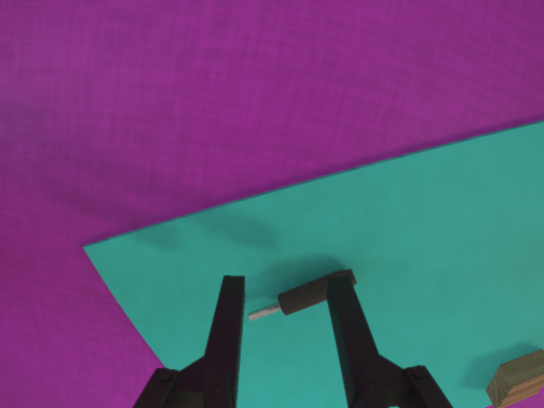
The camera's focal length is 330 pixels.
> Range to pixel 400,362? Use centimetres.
18.4 cm
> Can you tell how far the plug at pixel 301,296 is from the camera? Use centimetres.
14.4 cm
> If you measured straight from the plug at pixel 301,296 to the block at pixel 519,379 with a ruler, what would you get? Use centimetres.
20.1 cm
